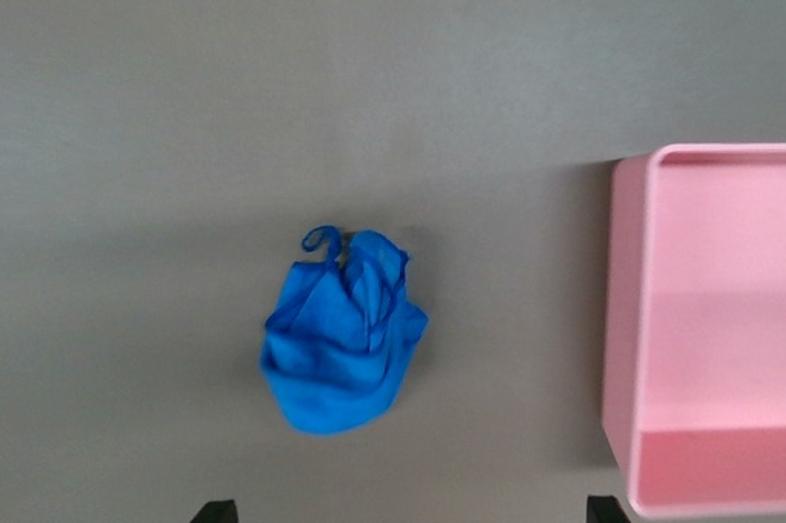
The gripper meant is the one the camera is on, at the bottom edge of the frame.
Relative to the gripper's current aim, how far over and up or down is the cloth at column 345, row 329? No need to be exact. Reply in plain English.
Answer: 0.06 meters left and 0.01 meters up to line up with the cloth at column 345, row 329.
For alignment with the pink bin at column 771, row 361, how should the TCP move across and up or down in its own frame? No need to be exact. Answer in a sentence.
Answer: The alignment correction needed for the pink bin at column 771, row 361 in gripper coordinates is 0.27 meters right and 0.03 meters down.
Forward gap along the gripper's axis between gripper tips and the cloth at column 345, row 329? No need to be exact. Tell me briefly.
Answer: Approximately 0.23 meters.
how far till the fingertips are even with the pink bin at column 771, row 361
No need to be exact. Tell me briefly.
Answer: Around 0.29 meters to go.
